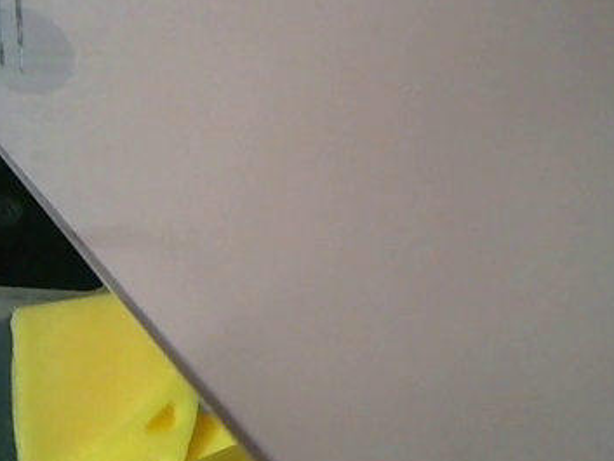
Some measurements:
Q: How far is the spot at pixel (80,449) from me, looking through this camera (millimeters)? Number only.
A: 106
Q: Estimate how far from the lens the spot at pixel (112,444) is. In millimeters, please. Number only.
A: 106
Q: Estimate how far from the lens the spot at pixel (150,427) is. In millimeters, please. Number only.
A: 108
